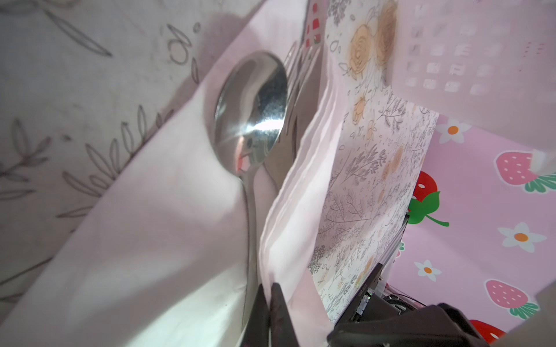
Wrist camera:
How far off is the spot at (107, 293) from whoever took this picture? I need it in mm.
67 millimeters
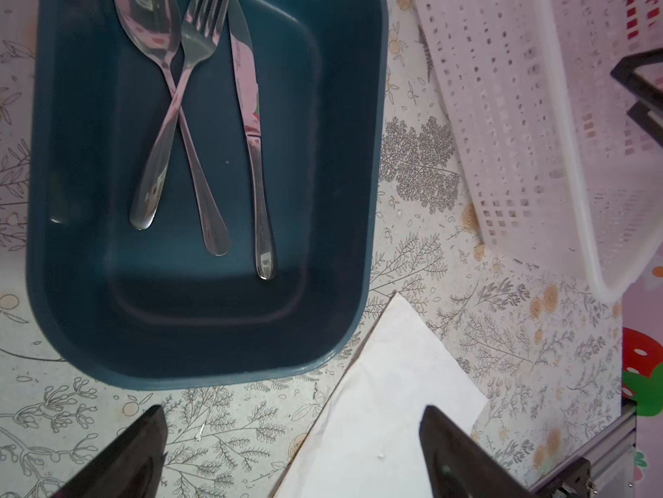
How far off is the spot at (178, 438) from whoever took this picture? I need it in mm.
176 millimeters
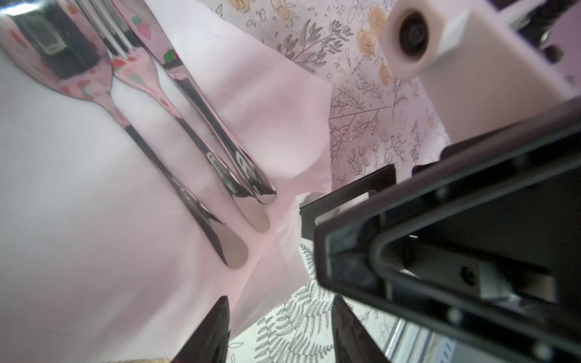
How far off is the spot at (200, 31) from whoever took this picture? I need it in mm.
134 millimeters
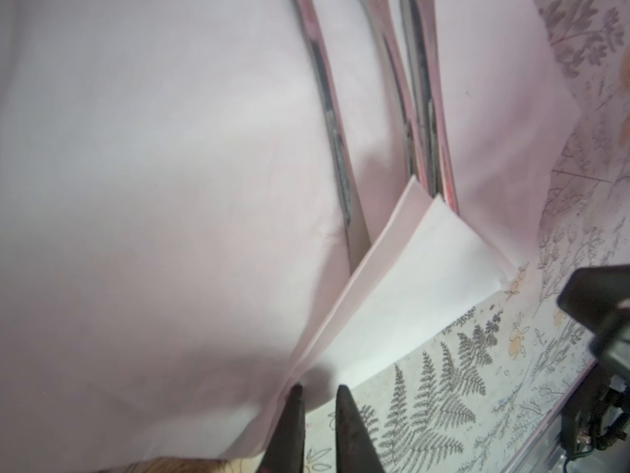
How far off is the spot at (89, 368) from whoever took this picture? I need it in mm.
63 millimeters
